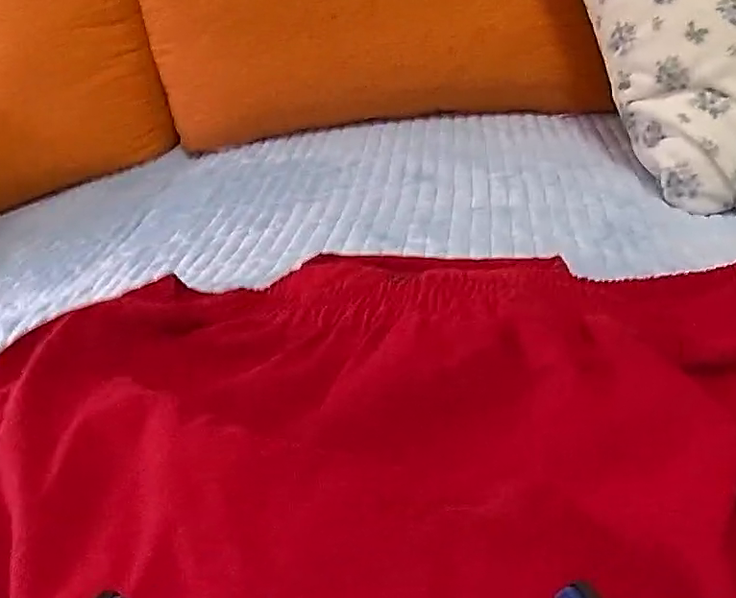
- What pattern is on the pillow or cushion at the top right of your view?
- Grey-blue flowers
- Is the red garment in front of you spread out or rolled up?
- Spread out
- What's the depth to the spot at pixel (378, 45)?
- ~67.2cm
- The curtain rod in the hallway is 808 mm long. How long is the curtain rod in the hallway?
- The curtain rod in the hallway is 808 mm long.
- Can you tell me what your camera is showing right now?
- A red garment with a gathered waistband lies on a pale blue quilted cover, with orange cushions and a patterned cream one behind it.
